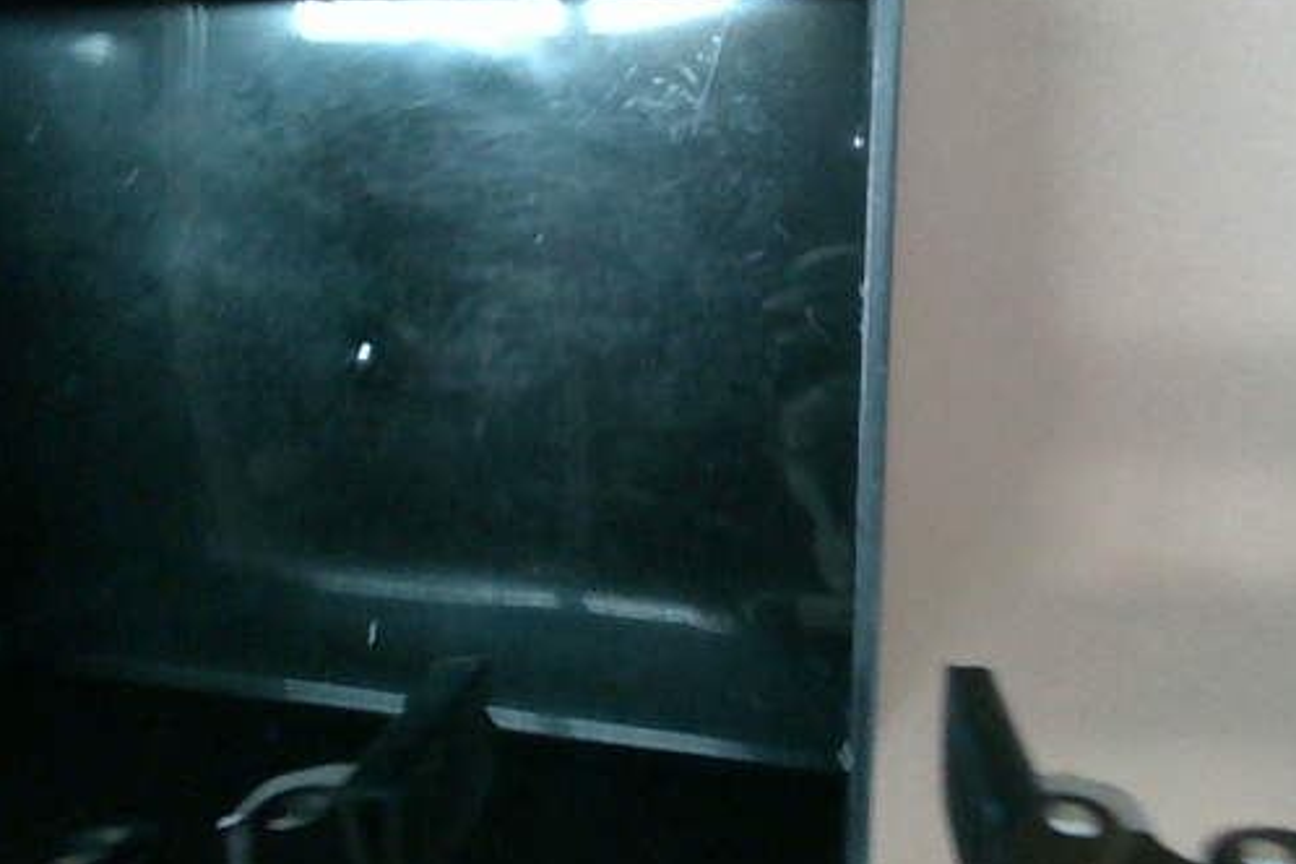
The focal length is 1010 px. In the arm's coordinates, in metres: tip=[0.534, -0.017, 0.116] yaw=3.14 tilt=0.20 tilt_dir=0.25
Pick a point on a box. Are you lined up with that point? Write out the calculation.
Box: at (422, 128)
Where the gripper would land: (821, 501)
Gap right in the picture ≈ -0.107 m
Gap up in the picture ≈ 0.099 m
Picture right, in the arm's axes = (cos(yaw), sin(yaw)) = (cos(3.14), sin(3.14)) = (-1.000, 0.002)
Picture up, in the arm's axes = (-sin(yaw), cos(yaw)) = (-0.002, -1.000)
Move = gap right · picture right + gap up · picture up = -0.107 · (-1.000, 0.002) + 0.099 · (-0.002, -1.000) = (0.107, -0.099) m
Goal = tip + move = (0.534, -0.017) + (0.107, -0.099) = (0.641, -0.116) m
Distance to move = √(0.107² + (-0.099)²) = 0.146 m
Lined up (within 0.02 m)? 0.146 ≥ 0.02, so no
